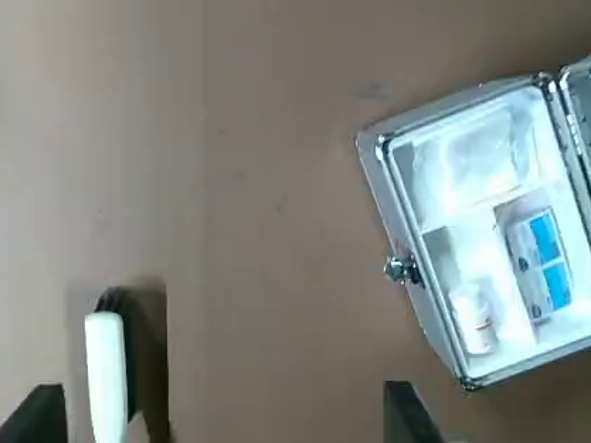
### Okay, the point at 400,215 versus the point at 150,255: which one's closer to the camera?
The point at 400,215 is closest.

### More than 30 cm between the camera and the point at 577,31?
Yep.

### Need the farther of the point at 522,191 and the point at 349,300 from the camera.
The point at 349,300, I'd say.

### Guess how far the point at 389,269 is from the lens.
Maybe 52.1 cm.

